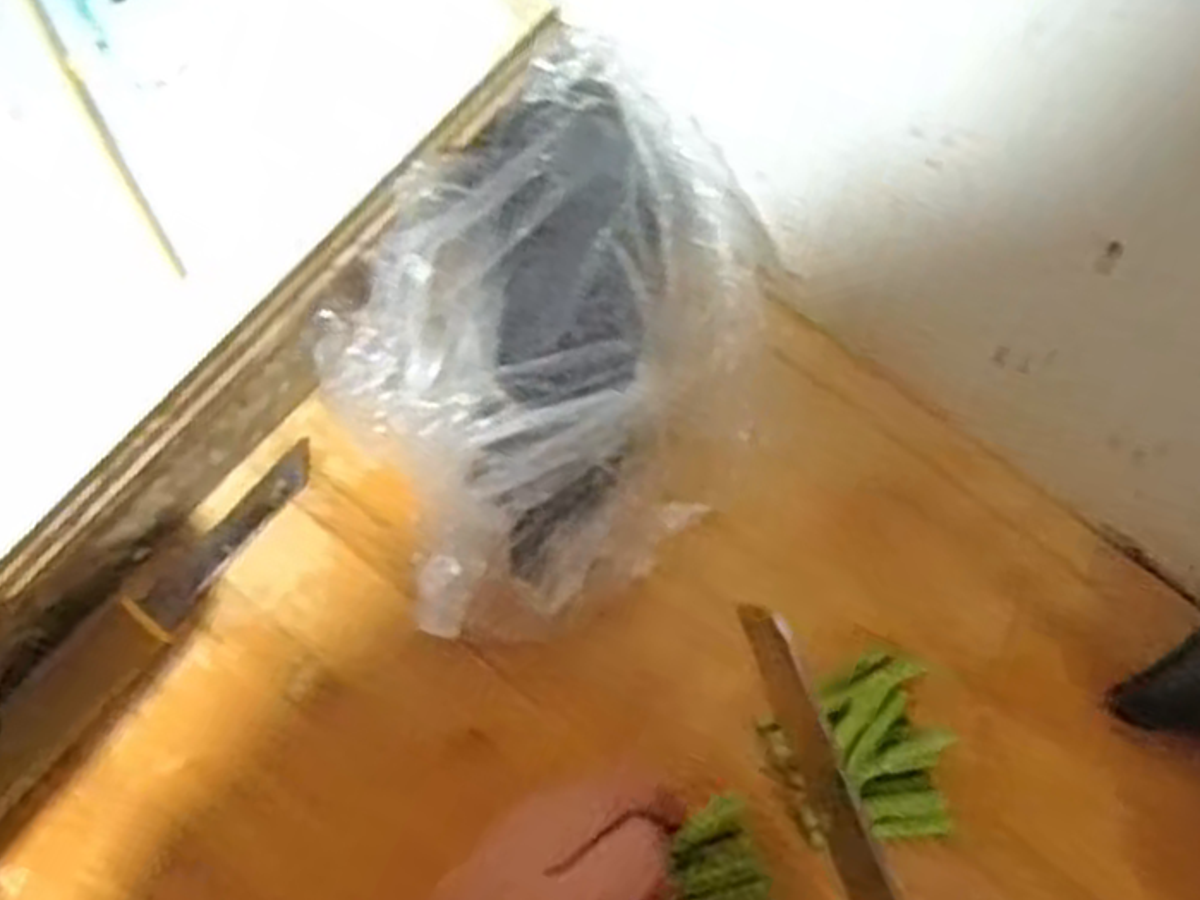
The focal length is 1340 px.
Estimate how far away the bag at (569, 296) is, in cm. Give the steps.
Edge pixels: (415, 564), (769, 245)
Physical size ≈ 17.0 cm
Apparent size = √((769 - 415)² + (564 - 245)²) = 477 px
Depth = focal length · physical size / apparent size = 1340 · 17.0 / 477 = 47.8 cm
